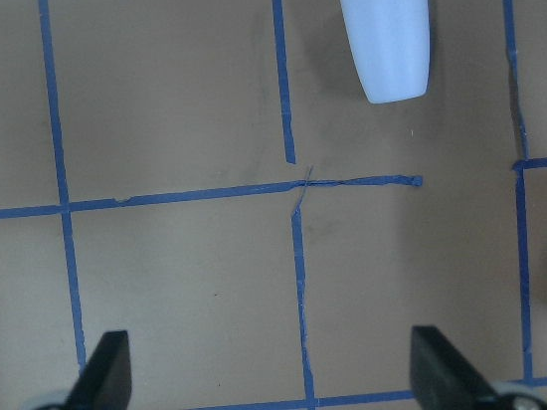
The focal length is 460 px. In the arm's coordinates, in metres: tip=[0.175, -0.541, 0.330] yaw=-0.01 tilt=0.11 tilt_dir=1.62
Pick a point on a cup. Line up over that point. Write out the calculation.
Cup: pixel (386, 16)
Where the gripper would land: (249, 228)
Error right in the image ≈ 0.123 m
Error up in the image ≈ 0.195 m
Image right, in the arm's axes = (cos(yaw), sin(yaw)) = (cos(-0.01), sin(-0.01)) = (1.000, -0.010)
Image up, in the arm's axes = (-sin(yaw), cos(yaw)) = (0.010, 1.000)
Move = error right * image right + error up * image up = 0.123 * (1.000, -0.010) + 0.195 * (0.010, 1.000) = (0.125, 0.194) m
Target = tip + move = (0.175, -0.541) + (0.125, 0.194) = (0.300, -0.347) m
Length of the move = sqrt(0.125^2 + 0.194^2) = 0.231 m
Lined up before moving (within 0.02 m)? 0.231 >= 0.02, so no
